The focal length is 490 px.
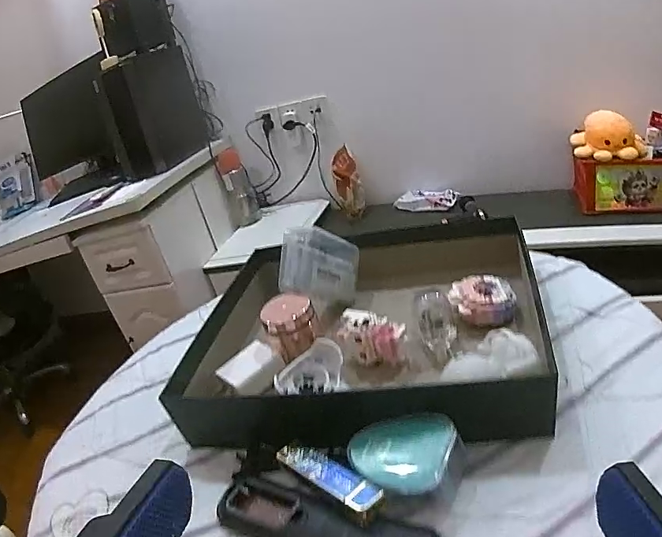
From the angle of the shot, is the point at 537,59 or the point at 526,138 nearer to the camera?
the point at 537,59

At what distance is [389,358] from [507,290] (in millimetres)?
120

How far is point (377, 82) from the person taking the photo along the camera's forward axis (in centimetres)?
141.7

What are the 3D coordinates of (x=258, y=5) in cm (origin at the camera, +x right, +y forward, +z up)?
(-25.1, 138.2, 84.2)

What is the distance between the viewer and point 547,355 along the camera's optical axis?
11.29 inches

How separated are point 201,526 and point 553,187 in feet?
4.729

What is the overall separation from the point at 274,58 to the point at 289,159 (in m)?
0.347

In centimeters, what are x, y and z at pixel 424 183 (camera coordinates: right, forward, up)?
(29.5, 153.3, 27.6)

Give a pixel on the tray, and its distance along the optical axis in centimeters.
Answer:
(369, 412), 29.7 centimeters

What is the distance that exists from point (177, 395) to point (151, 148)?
116.3cm

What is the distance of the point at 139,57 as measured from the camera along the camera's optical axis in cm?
126.5

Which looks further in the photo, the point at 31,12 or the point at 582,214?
the point at 31,12

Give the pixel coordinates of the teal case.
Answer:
(404, 448)

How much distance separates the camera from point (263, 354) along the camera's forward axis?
408mm

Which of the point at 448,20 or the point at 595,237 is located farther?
the point at 448,20

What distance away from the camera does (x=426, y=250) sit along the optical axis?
48.6 centimetres

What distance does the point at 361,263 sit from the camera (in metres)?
0.508

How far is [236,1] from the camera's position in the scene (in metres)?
1.387

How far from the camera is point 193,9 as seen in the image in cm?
142.9
